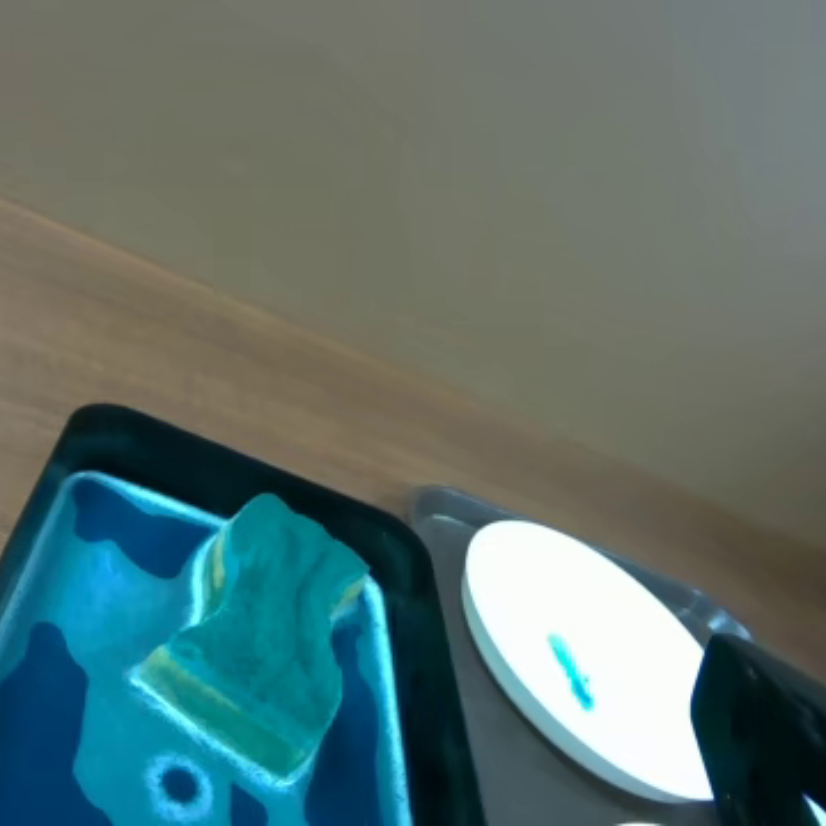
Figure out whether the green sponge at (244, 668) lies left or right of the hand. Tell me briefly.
Going by the photo, left.
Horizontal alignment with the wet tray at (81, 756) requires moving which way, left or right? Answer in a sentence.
For the wet tray at (81, 756), it's left.
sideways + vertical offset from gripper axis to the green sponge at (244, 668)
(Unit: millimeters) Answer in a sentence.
It's 30 mm left and 140 mm down.
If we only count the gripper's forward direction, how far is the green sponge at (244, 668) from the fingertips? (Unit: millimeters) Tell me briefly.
About 142 mm.
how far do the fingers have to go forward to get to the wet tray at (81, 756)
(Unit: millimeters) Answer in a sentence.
It's 100 mm.
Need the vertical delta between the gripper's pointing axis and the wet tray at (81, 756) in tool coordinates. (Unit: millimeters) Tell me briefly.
Around 138 mm down, I think.
